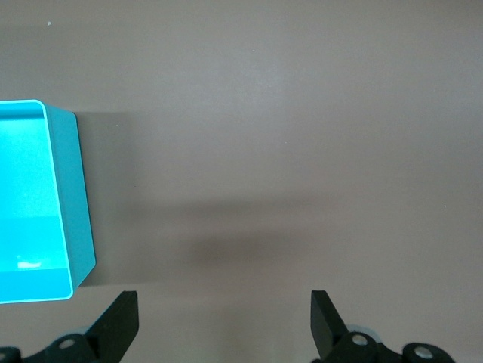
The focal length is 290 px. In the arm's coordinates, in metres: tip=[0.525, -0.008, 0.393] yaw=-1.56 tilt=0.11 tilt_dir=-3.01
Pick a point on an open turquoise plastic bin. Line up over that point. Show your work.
Open turquoise plastic bin: pixel (72, 228)
Spot straight below the gripper: (235, 176)
Error right in the image ~ -0.276 m
Error up in the image ~ -0.068 m
Image right, in the arm's axes = (cos(yaw), sin(yaw)) = (cos(-1.56), sin(-1.56)) = (0.011, -1.000)
Image up, in the arm's axes = (-sin(yaw), cos(yaw)) = (1.000, 0.011)
Move = error right * image right + error up * image up = -0.276 * (0.011, -1.000) + (-0.068) * (1.000, 0.011) = (-0.071, 0.275) m
New position = tip + move = (0.525, -0.008) + (-0.071, 0.275) = (0.454, 0.267) m
Length of the move = sqrt((-0.071)**2 + 0.275**2) = 0.284 m
Lined up already (within 0.02 m)? 0.284 >= 0.02, so no
